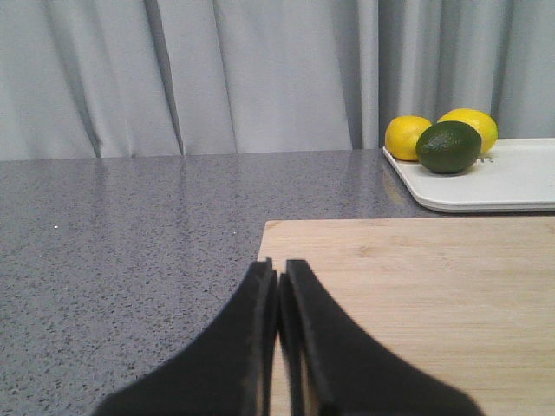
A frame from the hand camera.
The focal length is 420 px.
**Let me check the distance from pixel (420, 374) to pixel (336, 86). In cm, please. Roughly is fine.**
63 cm.

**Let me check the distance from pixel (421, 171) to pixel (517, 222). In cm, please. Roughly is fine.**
20 cm.

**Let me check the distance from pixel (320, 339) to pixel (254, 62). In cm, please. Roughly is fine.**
63 cm.

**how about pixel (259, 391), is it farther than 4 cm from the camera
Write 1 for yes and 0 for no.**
1

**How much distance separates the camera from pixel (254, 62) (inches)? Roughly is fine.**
26 in.

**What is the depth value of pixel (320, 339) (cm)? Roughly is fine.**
8 cm.

